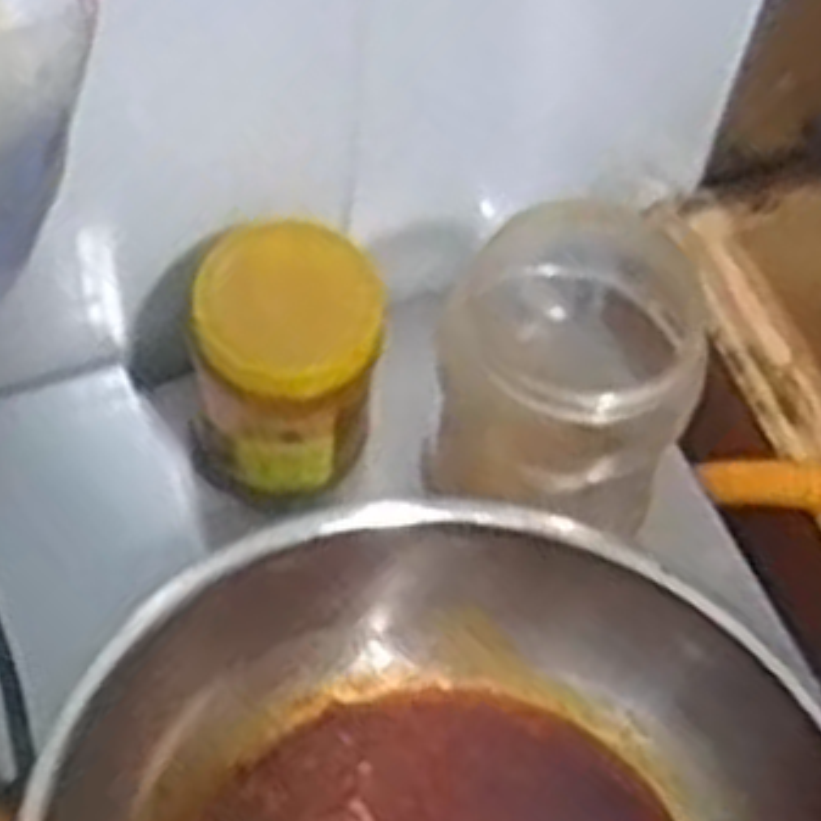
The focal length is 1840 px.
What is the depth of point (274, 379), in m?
0.69
